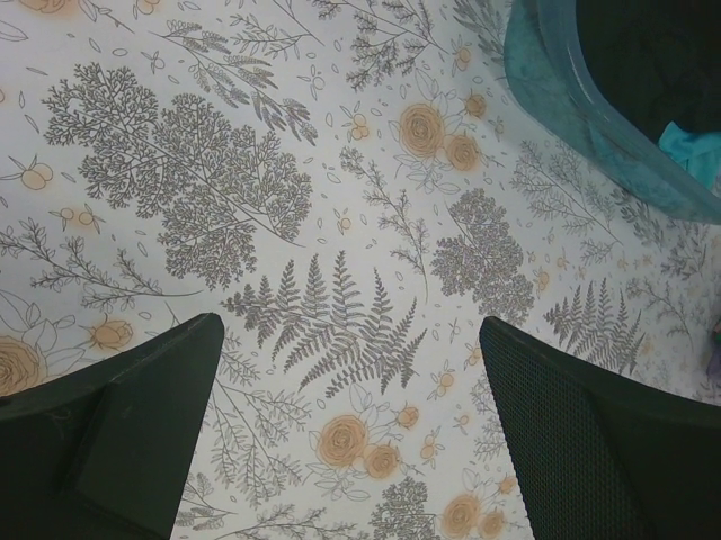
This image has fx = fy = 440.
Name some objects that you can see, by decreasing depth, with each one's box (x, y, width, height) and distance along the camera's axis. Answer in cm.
1. purple fabric: [706, 343, 15, 42]; 53.8 cm
2. turquoise cloth: [658, 122, 63, 67]; 45.3 cm
3. teal plastic bin: [505, 0, 216, 224]; 36.2 cm

